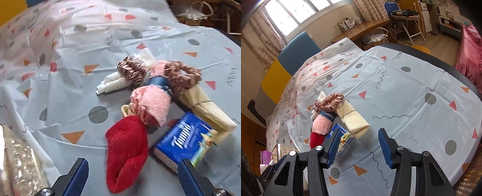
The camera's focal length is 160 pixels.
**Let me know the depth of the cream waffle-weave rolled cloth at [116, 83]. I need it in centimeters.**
It's about 25.1 centimeters away.

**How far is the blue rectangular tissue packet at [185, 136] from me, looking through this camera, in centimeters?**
Close to 17.6 centimeters.

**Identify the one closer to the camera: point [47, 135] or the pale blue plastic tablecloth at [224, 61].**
Point [47, 135], by the look of it.

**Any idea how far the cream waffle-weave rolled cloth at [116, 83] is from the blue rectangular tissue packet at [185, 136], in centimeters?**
approx 13.3 centimeters

